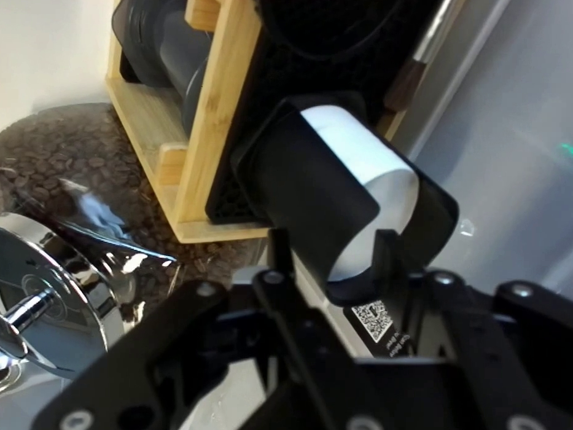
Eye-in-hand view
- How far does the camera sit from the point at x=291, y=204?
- Around 0.197 m
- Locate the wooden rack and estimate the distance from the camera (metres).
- x=222, y=99, 0.208 m
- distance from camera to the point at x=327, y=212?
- Around 0.182 m
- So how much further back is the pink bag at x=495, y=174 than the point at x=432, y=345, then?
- No pink bag in view
